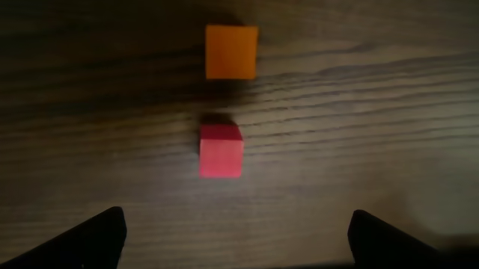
check: width of the small orange cube located at (232, 40) < 1cm?
a. Yes b. No
b. No

Tell me the width of the red cube located at (221, 145) in the real world.
a. 1.4cm b. 2.5cm
b. 2.5cm

Which one is more distant from the lens: the red cube located at (221, 145) or the small orange cube located at (232, 40)?
a. the red cube b. the small orange cube
a. the red cube

The red cube located at (221, 145) to the small orange cube located at (232, 40), how far?
a. 5.8cm b. 31.4cm c. 17.9cm d. 10.2cm
a. 5.8cm

